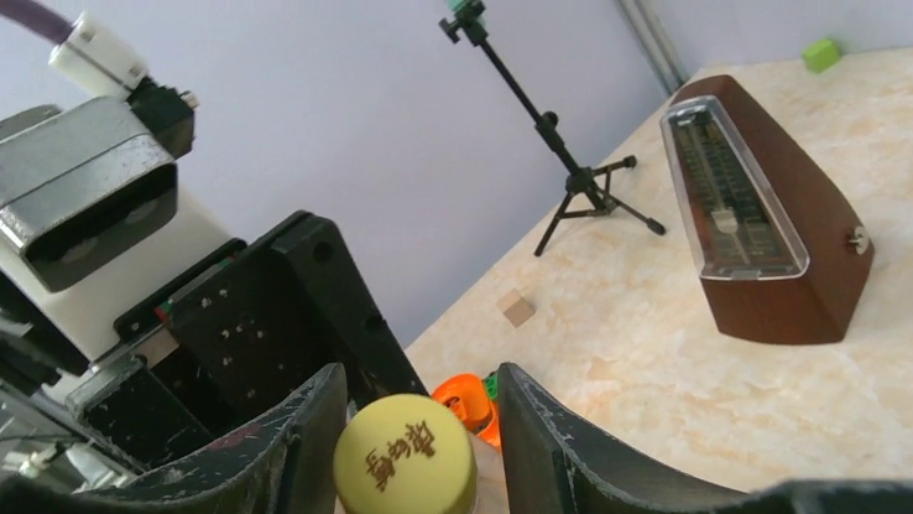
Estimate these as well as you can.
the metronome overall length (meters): 0.20
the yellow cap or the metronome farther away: metronome
